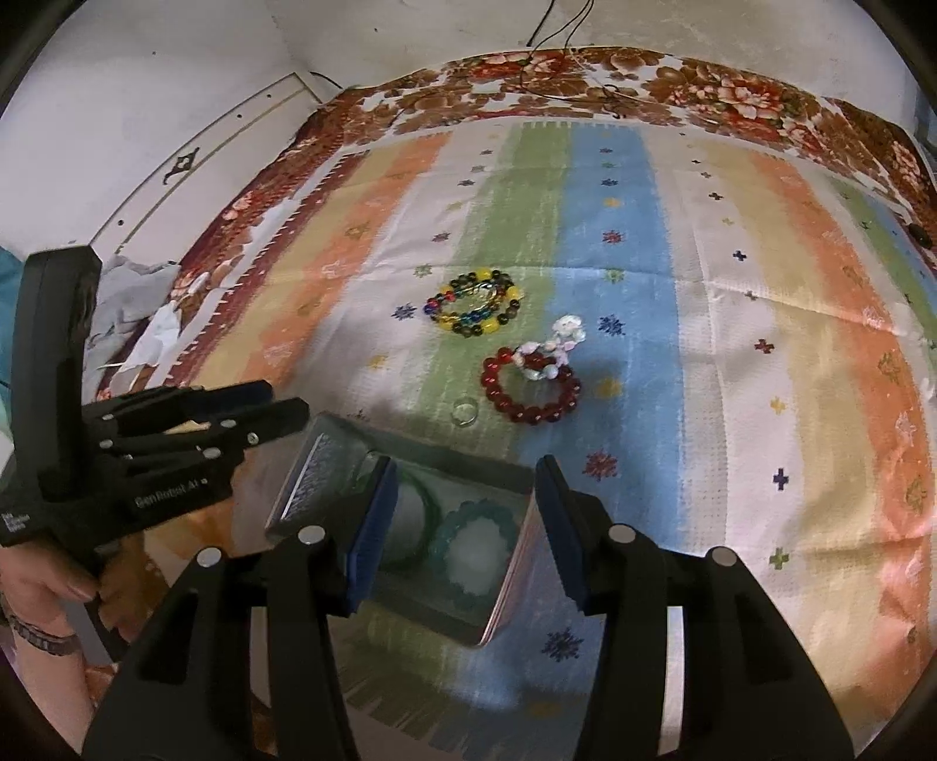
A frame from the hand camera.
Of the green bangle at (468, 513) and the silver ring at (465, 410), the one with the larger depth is the silver ring.
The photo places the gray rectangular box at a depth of 22.7 cm.
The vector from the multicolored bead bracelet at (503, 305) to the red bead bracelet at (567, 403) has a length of 11.3 cm.
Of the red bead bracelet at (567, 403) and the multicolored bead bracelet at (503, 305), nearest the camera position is the red bead bracelet.
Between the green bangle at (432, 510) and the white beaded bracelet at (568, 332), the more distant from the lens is the white beaded bracelet.
